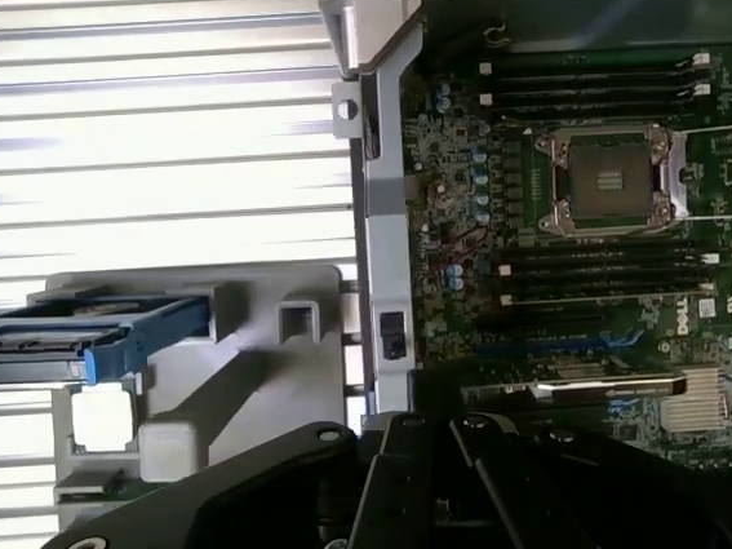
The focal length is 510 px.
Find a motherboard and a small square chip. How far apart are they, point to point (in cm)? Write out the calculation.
Motherboard: at (608, 206), depth ≈ 35.6 cm
Small square chip: at (611, 177), depth ≈ 35.5 cm
Gap across the image ≈ 2.0 cm
Depth gap = 35.6 - 35.5 = 0.1 cm
Straight-line distance = √(gap across the image² + depth gap²) = √(2.0² + 0.1²) = 2.0 cm
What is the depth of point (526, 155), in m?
0.354
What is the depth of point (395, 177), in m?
0.220
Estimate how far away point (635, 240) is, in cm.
35.7
